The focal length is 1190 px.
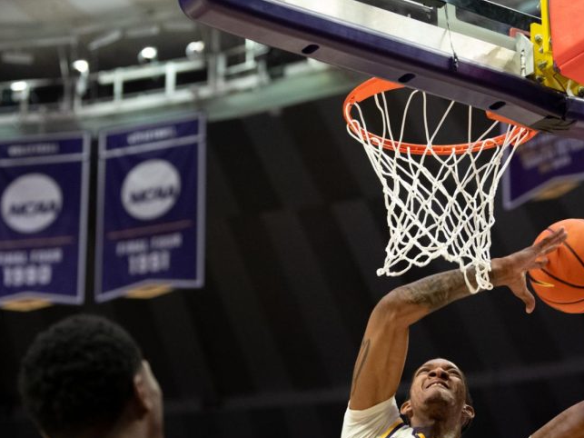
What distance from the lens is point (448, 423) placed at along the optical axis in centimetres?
471

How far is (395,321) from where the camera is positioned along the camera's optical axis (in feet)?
14.9

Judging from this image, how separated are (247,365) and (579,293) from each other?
9217mm

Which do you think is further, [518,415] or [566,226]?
[518,415]

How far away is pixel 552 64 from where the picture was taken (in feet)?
12.9

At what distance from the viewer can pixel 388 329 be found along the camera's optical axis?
14.9ft

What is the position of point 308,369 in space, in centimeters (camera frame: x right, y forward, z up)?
(18, 1335, -169)

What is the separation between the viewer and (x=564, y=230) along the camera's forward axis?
4.61 meters

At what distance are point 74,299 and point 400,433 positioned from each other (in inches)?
249

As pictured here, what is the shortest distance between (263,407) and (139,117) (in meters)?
3.65

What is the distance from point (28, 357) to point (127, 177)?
8.63 meters

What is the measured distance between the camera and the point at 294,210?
1275 centimetres

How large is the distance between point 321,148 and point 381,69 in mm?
8481

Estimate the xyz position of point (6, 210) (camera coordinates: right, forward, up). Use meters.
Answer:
(-2.59, 11.03, 0.08)

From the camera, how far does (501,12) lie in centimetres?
403

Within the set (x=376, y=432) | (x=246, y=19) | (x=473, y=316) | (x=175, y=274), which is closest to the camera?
(x=246, y=19)

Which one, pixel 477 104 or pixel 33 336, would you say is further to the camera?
pixel 33 336

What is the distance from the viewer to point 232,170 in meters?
12.7

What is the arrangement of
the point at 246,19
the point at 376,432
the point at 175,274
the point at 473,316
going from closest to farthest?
1. the point at 246,19
2. the point at 376,432
3. the point at 175,274
4. the point at 473,316

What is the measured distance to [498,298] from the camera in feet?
40.1

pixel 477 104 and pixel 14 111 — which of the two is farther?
pixel 14 111

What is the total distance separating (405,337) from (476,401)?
8355 millimetres

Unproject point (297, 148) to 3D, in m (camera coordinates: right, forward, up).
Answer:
(0.06, 12.34, 0.72)
